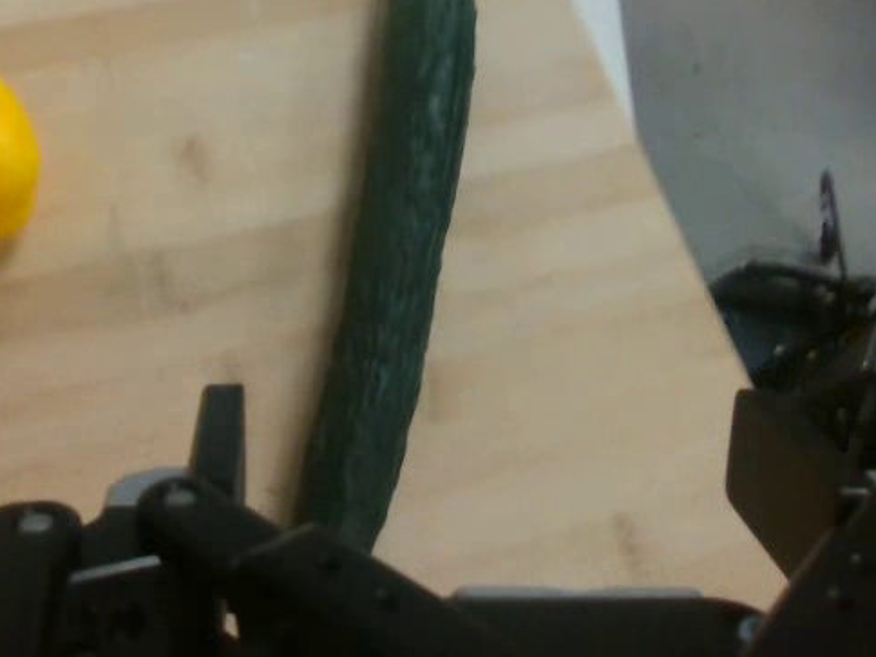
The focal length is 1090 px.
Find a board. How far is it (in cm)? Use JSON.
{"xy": [192, 91], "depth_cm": 46.6}
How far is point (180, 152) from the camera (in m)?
0.454
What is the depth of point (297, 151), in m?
0.458
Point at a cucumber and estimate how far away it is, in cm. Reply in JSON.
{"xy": [357, 440], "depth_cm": 37.6}
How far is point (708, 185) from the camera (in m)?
0.967
